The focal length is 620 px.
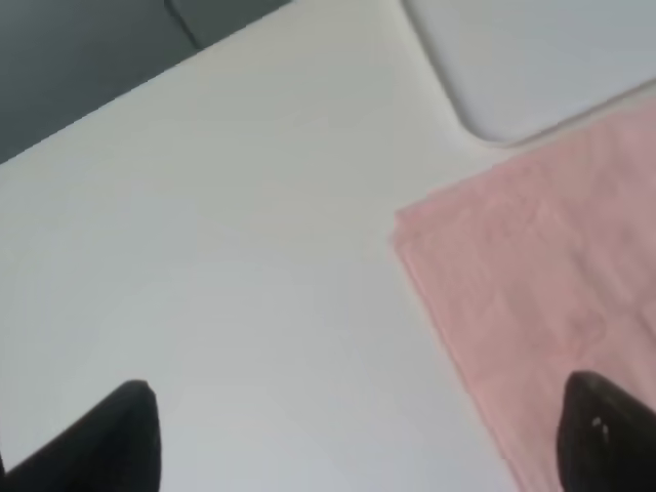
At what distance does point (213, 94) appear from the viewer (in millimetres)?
488

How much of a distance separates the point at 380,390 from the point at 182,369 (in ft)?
0.452

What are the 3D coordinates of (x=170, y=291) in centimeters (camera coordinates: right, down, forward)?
(-11.2, 3.5, 44.9)

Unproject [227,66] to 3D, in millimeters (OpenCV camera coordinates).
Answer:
(-78, -139, 492)

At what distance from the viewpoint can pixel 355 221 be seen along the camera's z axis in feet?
1.409

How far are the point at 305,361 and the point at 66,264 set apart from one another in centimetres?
20.5

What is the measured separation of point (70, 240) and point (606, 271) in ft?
1.246

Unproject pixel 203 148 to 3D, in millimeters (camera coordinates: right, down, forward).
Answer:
(-94, -72, 476)

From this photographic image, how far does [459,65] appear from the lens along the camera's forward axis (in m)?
0.443

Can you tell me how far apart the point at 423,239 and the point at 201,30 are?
28.8 centimetres

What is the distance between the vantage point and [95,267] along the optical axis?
0.470m

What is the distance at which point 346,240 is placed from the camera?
42.7cm

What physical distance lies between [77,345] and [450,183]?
11.39 inches

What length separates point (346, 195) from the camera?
0.437 metres

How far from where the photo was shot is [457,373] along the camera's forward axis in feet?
1.261

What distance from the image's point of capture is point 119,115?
505mm

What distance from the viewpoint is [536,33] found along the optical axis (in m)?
0.435

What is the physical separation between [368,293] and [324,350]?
47 mm
